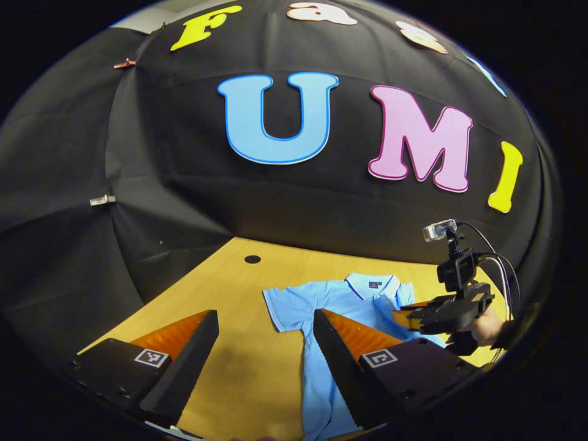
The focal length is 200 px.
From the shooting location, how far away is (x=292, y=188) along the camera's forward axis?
22.08 inches

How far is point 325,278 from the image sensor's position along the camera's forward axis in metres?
0.523

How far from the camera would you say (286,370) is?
0.769 feet

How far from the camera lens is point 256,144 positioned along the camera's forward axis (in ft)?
1.628

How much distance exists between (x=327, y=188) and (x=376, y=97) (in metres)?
0.337

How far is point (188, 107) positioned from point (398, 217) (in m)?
0.761

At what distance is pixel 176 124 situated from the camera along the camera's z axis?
1.584 feet

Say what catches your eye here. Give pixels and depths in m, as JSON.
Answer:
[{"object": "light blue polo shirt", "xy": [331, 301], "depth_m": 0.429}, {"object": "wooden table", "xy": [243, 354], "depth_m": 0.256}]

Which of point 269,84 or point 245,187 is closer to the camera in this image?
point 269,84

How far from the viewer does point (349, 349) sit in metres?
0.084

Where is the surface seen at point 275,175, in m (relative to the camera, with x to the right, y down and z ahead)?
(-0.051, -0.146, 0.545)

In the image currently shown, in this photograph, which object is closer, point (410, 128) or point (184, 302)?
point (184, 302)

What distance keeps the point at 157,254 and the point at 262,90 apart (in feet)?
2.401

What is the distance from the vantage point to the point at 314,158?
1.643 ft

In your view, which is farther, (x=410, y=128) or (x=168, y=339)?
(x=410, y=128)

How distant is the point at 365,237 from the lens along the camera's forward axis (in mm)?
601

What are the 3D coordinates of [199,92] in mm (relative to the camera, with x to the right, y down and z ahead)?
(-270, -457, 431)

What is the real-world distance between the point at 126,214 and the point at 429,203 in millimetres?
987
